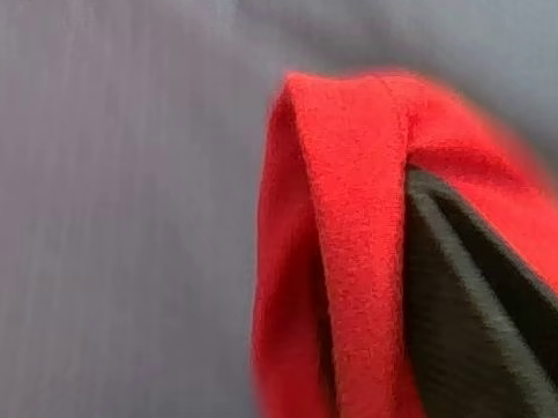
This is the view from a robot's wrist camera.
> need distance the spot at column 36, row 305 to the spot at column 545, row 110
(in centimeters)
14.1 cm
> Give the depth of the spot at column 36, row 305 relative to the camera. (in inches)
7.0 in
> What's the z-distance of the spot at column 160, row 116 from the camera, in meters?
0.213 m
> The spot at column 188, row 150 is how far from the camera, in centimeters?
20.6 cm
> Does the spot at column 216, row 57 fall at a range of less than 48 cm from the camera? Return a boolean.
True
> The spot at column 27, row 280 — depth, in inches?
7.1 in
